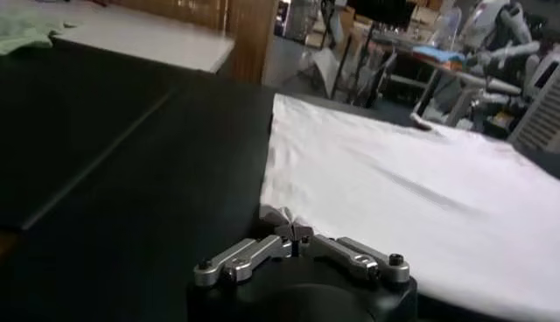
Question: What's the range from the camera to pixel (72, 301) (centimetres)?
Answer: About 19.8 cm.

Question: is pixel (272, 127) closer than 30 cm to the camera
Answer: No.

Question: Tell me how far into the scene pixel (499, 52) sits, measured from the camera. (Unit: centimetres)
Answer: About 233.7 cm.

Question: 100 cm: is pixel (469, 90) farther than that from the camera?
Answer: Yes.

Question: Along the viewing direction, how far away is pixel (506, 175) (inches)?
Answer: About 19.6 in.

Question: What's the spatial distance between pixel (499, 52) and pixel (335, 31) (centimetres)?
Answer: About 187.8 cm.

